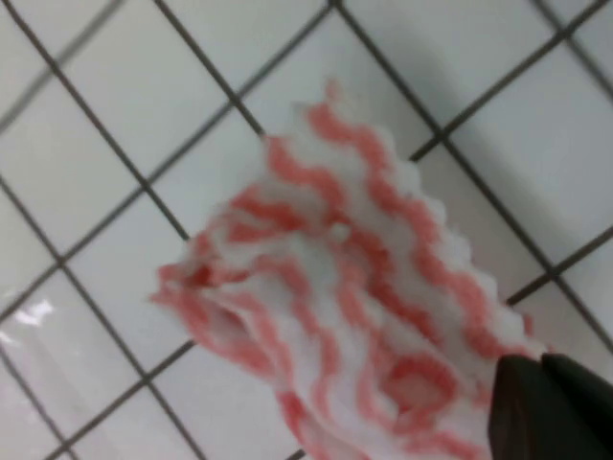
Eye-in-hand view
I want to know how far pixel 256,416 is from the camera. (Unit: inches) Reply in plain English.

Pixel 256,416 lies at roughly 6.7 inches from the camera.

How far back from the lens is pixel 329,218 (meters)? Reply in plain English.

In this image, the depth of pixel 329,218 is roughly 0.144 meters.

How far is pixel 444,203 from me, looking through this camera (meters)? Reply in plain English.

Pixel 444,203 has a depth from the camera of 0.154 meters.

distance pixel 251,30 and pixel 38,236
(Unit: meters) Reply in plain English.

The actual distance between pixel 251,30 and pixel 38,236 is close to 0.087 meters.

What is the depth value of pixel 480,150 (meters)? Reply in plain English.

Looking through the camera, pixel 480,150 is about 0.149 meters away.

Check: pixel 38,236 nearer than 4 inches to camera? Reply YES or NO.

NO.

